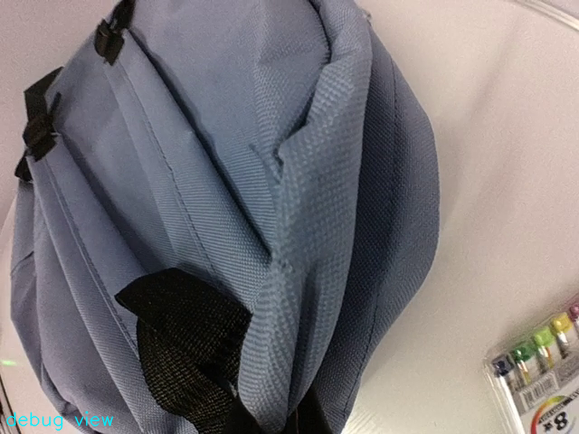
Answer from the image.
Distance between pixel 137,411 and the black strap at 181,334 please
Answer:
Taking depth into account, pixel 137,411 and the black strap at 181,334 are 5.3 cm apart.
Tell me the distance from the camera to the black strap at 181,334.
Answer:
In this image, the depth of the black strap at 181,334 is roughly 11.5 cm.
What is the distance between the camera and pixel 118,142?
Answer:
Pixel 118,142 has a depth from the camera of 20.6 cm.
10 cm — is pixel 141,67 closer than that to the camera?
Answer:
No
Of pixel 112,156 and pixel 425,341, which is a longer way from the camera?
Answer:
Checking pixel 112,156 against pixel 425,341, the farther from the camera turns out to be pixel 112,156.
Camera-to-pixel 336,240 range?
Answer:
The camera is separated from pixel 336,240 by 8.2 cm.
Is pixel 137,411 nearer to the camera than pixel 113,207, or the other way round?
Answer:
Pixel 113,207 and pixel 137,411 differ in depth, and the closer of them is pixel 137,411.
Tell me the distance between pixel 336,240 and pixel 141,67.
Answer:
The distance separating pixel 336,240 and pixel 141,67 is roughly 21.3 cm.
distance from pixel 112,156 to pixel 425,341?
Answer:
The vector from pixel 112,156 to pixel 425,341 has a length of 23.4 cm.
